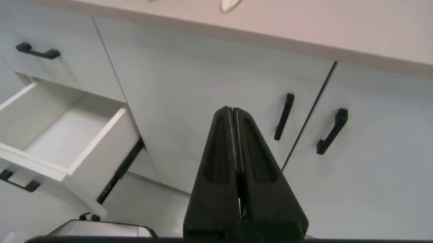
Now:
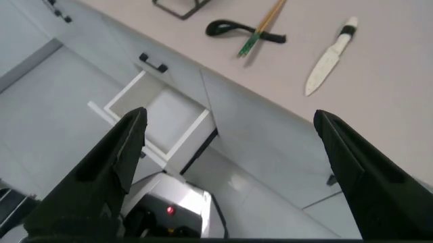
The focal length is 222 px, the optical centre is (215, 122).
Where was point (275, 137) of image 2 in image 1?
[206, 104]
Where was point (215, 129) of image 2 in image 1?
[139, 139]
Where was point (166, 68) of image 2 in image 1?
[57, 53]
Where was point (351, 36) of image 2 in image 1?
out of view
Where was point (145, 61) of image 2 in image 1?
[27, 51]
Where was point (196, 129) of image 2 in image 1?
[110, 133]
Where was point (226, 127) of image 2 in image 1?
[150, 124]
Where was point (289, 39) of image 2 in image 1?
out of view
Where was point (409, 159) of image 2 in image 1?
[347, 49]
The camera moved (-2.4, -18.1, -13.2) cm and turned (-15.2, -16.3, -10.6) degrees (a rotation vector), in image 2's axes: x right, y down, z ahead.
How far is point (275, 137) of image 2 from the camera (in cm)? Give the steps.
Match in image 1: (206, 104)
Lens distortion: small
Without the rotation = (206, 104) rotated by (15.2, 16.3, 10.6) degrees = (281, 45)
Disparity in y = 45 − 137 = -92 px
Pixels from centre = 45 − 122 = -77 px
Depth = (focal length × move down − pixels from centre × move ahead) / disparity = (222 × (-18.1) − (-77) × (-13.2)) / (-92) = (-4018.2 − 1016.4) / (-92) = -5034.6 / (-92) = 54.7 cm
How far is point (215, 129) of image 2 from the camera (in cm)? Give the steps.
Match in image 1: (139, 139)
Lens distortion: small
Without the rotation = (139, 139) rotated by (15.2, 16.3, 10.6) degrees = (208, 72)
Disparity in y = 72 − 129 = -57 px
Pixels from centre = 72 − 122 = -50 px
Depth = (focal length × move down − pixels from centre × move ahead) / disparity = (222 × (-18.1) − (-50) × (-13.2)) / (-57) = (-4018.2 − 660) / (-57) = -4678.2 / (-57) = 82.1 cm
